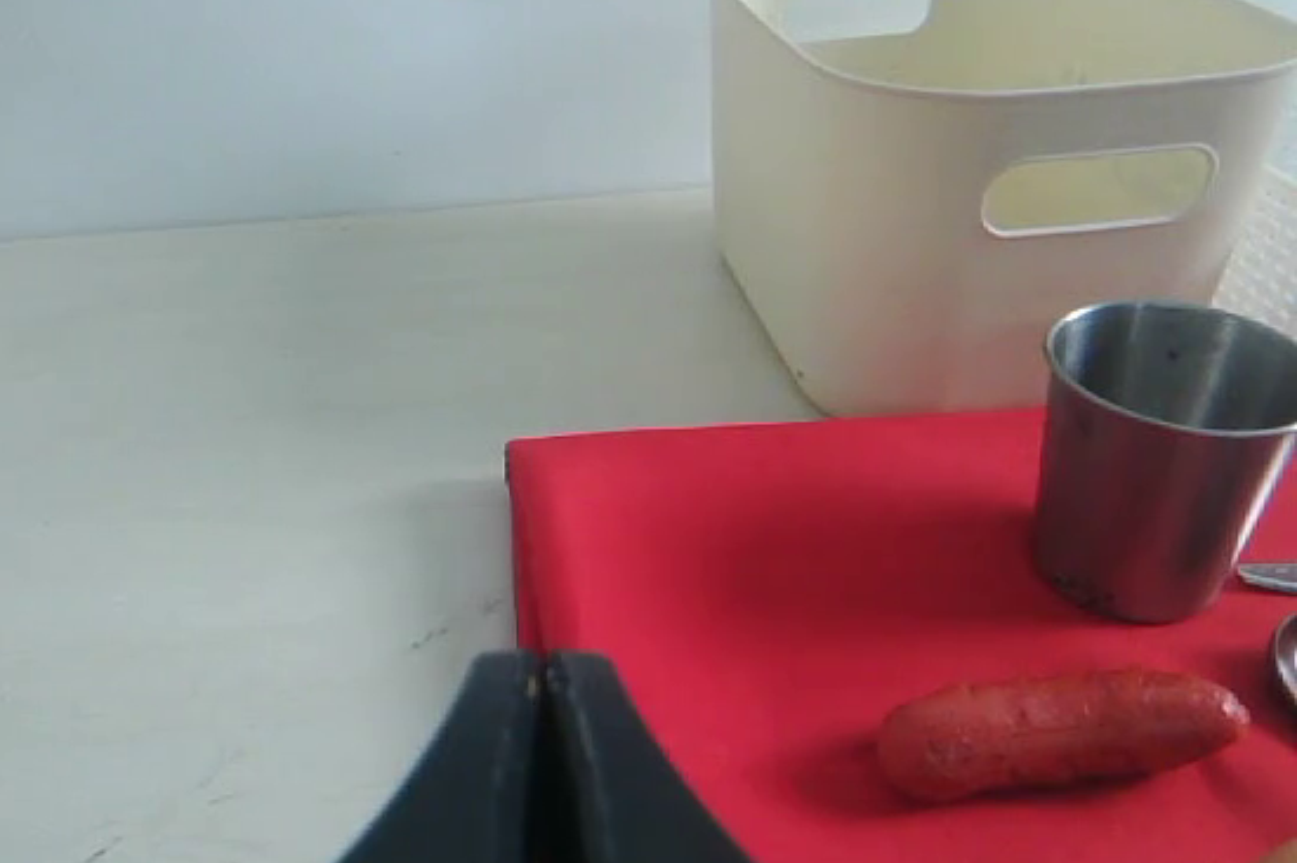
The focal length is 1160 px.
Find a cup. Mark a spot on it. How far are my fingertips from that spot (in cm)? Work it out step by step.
Where the fingertips would meet: pixel (554, 735), depth ~ 12.0 cm
Cup: pixel (1168, 397), depth ~ 38.3 cm
Ahead = object depth - fingertip depth = 38.3 - 12.0 = 26.3 cm
Right of the fingertips ~ 20.4 cm
Down from the fingertips ~ -4.1 cm
Distance = sqrt(ahead**2 + right**2 + down**2) = sqrt(26.3**2 + 20.4**2 + (-4.1)**2) = 33.5 cm
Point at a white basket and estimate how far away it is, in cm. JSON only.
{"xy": [906, 265], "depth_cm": 44.4}
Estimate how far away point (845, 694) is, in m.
0.35
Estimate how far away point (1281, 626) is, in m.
0.36
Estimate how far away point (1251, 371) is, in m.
0.37
